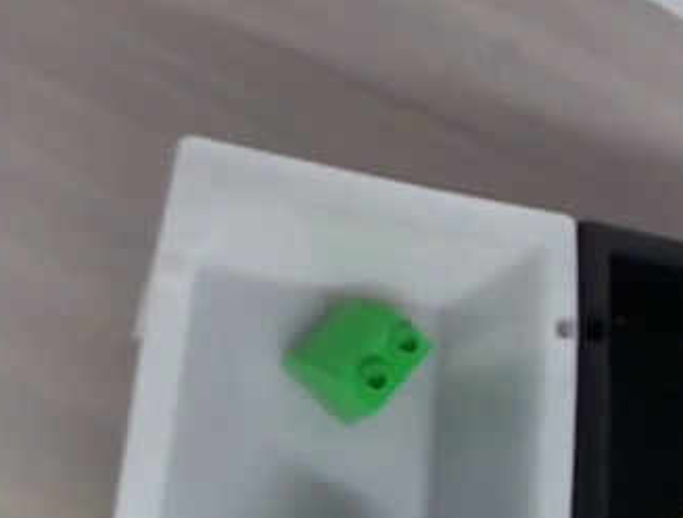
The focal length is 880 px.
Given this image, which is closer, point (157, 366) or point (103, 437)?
point (157, 366)

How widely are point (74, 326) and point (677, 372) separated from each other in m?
0.239

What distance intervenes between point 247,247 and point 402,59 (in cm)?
12.3

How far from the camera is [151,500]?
20.1 cm

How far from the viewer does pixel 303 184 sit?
0.238 meters

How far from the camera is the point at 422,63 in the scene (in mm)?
355

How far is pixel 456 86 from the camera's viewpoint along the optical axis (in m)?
0.357

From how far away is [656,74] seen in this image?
0.395 metres

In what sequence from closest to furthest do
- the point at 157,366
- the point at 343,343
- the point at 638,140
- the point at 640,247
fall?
the point at 157,366, the point at 640,247, the point at 343,343, the point at 638,140

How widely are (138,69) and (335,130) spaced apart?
0.257 ft

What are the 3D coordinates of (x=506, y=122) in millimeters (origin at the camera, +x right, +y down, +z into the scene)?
(69, -56, 359)

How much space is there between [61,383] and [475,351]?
13.7 cm

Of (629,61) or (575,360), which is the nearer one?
(575,360)

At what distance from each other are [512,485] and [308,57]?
0.605 ft

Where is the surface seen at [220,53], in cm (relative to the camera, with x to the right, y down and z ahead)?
(-4.6, -7.9, 32.8)

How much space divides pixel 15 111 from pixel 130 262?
0.228 ft

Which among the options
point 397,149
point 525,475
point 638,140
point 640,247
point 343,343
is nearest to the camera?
point 525,475

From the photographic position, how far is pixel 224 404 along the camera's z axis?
0.288 m

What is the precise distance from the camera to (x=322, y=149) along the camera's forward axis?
33.0 cm

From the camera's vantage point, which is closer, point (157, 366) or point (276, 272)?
point (157, 366)

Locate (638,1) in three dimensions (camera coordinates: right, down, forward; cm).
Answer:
(15.0, -12.6, 40.7)

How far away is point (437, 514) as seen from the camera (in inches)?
11.42

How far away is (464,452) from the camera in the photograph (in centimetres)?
28.1
